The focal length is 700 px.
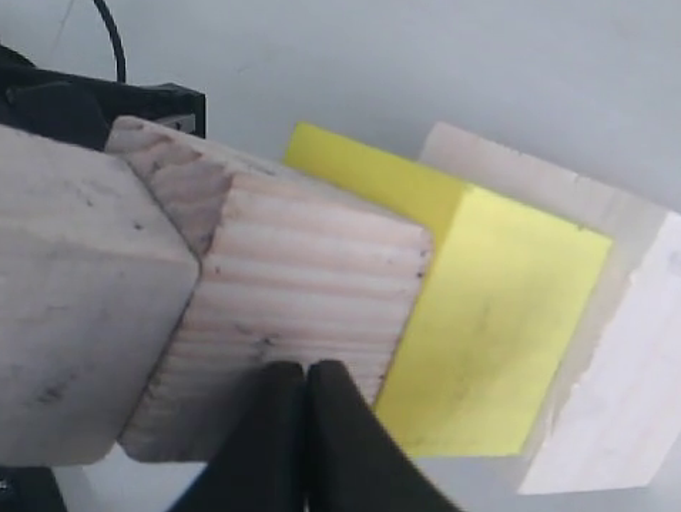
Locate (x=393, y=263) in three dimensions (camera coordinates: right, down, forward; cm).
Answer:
(1.0, 0.1, 13.8)

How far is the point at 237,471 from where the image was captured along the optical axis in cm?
8.3

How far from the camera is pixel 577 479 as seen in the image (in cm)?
21.0

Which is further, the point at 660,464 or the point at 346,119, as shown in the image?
the point at 346,119

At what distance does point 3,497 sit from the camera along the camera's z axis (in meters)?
0.51

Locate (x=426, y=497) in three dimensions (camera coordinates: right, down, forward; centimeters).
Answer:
(0.9, 2.6, 7.9)

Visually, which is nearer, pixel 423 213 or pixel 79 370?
pixel 79 370

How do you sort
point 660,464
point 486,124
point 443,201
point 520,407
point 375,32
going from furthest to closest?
point 375,32, point 486,124, point 660,464, point 520,407, point 443,201

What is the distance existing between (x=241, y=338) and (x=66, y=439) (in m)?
0.03

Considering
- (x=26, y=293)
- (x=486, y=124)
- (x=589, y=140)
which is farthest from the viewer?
(x=486, y=124)

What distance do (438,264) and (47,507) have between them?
0.47 meters

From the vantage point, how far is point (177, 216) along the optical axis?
0.12 metres

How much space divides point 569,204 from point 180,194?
4.56 inches

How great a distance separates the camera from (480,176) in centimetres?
21.4

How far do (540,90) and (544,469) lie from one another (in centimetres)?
16.5

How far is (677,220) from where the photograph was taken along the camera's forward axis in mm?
181

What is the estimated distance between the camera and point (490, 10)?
32.3 cm

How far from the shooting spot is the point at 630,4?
276 millimetres

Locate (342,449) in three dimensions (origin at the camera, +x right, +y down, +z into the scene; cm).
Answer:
(0.0, 2.4, 8.9)

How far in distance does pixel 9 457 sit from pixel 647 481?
0.21m

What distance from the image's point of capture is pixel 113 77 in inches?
23.67

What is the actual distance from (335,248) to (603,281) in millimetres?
87

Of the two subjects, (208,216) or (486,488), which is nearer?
(208,216)
